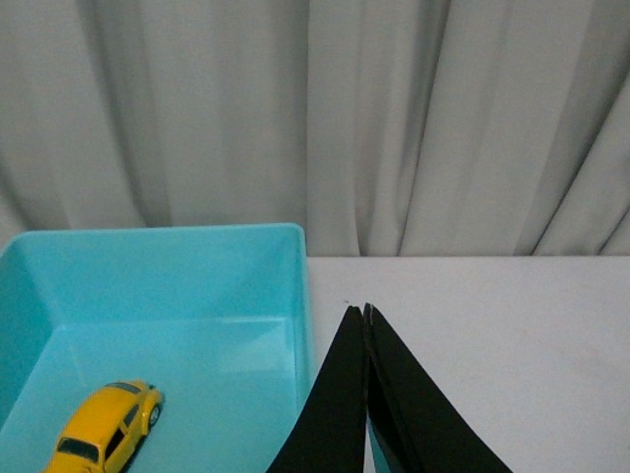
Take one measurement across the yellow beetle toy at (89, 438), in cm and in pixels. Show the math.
Physical size: about 4.9 cm
Endpoints: (65, 424), (128, 462)
Size in pixels = sqrt((128 - 65)^2 + (462 - 424)^2) = 74 px
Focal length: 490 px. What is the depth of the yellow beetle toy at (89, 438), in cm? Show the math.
Distance from the camera = focal length * physical size / size in pixels = 490 * 4.9 / 74 = 32.4 cm
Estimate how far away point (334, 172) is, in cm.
46.8
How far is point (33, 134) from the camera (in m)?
0.462
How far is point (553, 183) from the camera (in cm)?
50.7
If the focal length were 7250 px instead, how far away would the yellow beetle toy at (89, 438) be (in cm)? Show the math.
Distance from the camera = focal length * physical size / size in pixels = 7250 * 4.9 / 74 = 480.1 cm
